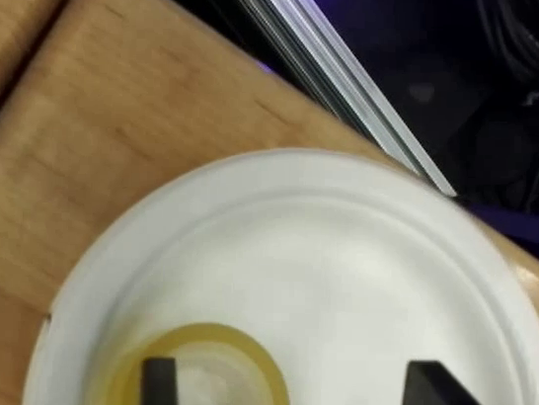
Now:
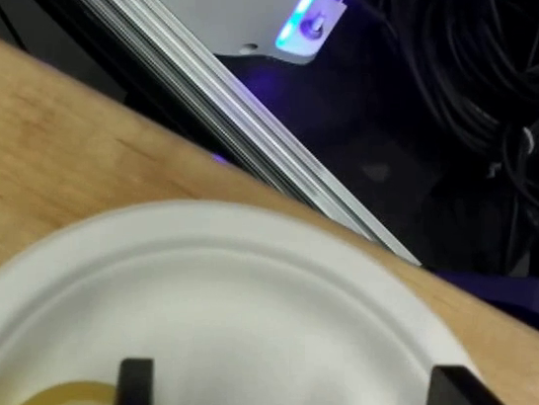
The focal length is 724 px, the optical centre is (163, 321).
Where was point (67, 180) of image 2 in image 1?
[210, 143]
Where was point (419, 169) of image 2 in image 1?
[462, 92]
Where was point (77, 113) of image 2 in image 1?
[221, 72]
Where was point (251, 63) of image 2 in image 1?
out of view
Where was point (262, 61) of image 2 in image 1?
out of view
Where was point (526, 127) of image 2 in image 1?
out of view
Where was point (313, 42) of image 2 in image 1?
out of view
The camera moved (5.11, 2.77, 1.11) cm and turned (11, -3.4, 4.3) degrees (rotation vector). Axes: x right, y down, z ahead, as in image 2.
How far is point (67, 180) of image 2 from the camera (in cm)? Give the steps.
Same point in image 1: (210, 143)
Lens distortion: small
Without the rotation = (210, 143) rotated by (-11, 3.4, -4.3) degrees = (243, 280)
Parallax in x = 243 - 67 = 176 px
Pixels from centre = 243 - 163 = 80 px
Depth = (focal length · move right - pixels from centre · move ahead) / parallax = (724 · 5.11 - 80 · 1.11) / 176 = (3699.64 - 88.8) / 176 = 3610.84 / 176 = 20.5 cm
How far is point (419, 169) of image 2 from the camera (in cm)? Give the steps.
Same point in image 1: (462, 92)
Lens distortion: small
Without the rotation = (462, 92) rotated by (-11, 3.4, -4.3) degrees = (486, 211)
Parallax in x = 486 - 419 = 67 px
Pixels from centre = 486 - 163 = 323 px
Depth = (focal length · move right - pixels from centre · move ahead) / parallax = (724 · 5.11 - 323 · 1.11) / 67 = (3699.64 - 358.53) / 67 = 3341.11 / 67 = 49.9 cm
